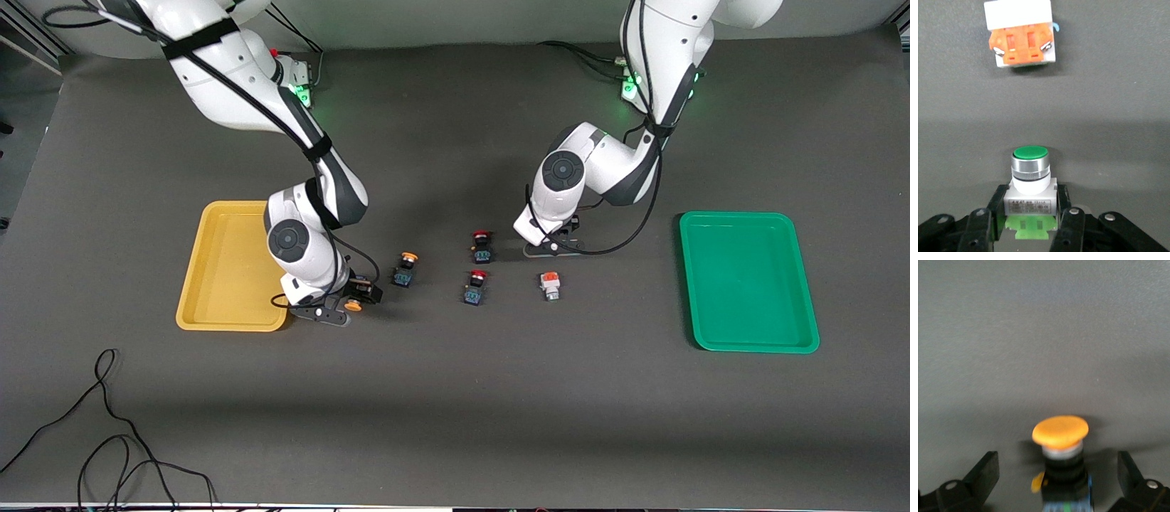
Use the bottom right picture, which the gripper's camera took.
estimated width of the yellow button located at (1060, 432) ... 0.040 m.
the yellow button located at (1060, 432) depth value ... 0.144 m.
